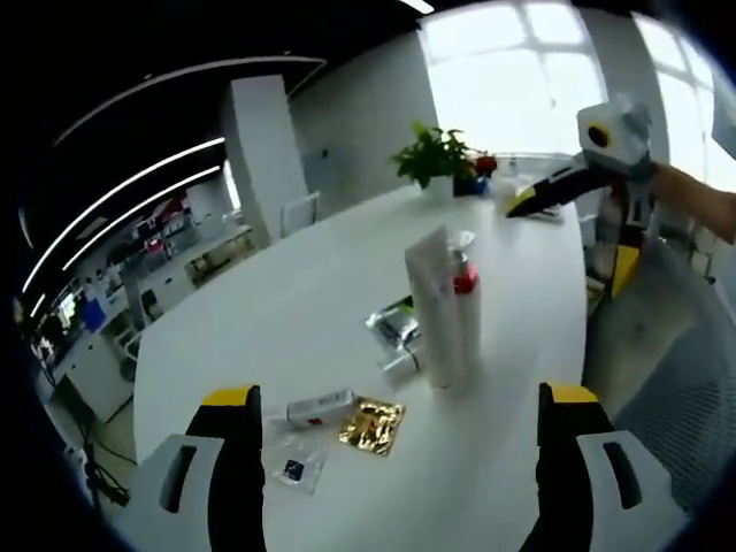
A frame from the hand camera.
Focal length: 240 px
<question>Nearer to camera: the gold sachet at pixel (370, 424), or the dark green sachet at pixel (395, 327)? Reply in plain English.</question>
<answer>From the camera's viewpoint, the closer of the gold sachet at pixel (370, 424) and the dark green sachet at pixel (395, 327) is the gold sachet.</answer>
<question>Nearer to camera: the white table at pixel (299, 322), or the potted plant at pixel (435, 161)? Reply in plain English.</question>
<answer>From the camera's viewpoint, the closer of the white table at pixel (299, 322) and the potted plant at pixel (435, 161) is the white table.</answer>
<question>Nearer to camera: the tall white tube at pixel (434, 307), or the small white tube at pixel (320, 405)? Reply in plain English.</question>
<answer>From the camera's viewpoint, the closer of the tall white tube at pixel (434, 307) and the small white tube at pixel (320, 405) is the tall white tube.</answer>
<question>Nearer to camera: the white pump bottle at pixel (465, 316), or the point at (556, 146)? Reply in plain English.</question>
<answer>From the camera's viewpoint, the closer of the white pump bottle at pixel (465, 316) and the point at (556, 146) is the white pump bottle at pixel (465, 316).</answer>
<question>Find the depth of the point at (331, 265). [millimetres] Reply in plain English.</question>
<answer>Measured from the camera, the point at (331, 265) is 652 millimetres away.</answer>
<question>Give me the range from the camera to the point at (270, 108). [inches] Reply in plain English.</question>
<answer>The point at (270, 108) appears at a camera distance of 75.1 inches.</answer>
